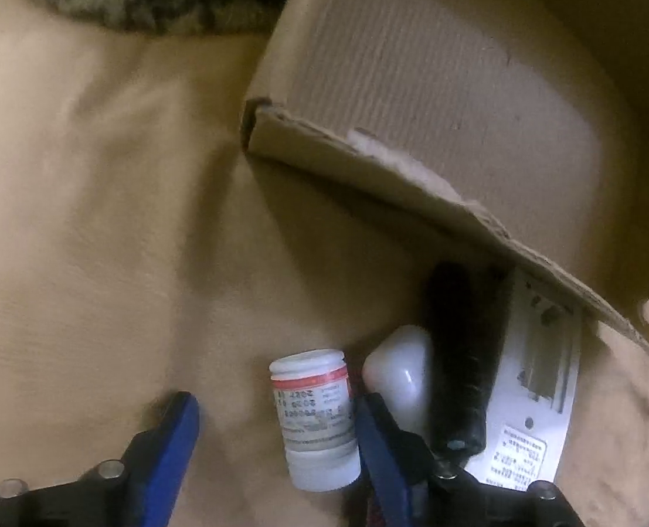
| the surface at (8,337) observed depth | 2.7 in |
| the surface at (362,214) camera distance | 4.4 in |
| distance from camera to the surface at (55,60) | 3.4 in |
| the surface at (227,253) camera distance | 3.8 in |
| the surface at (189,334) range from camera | 3.5 in |
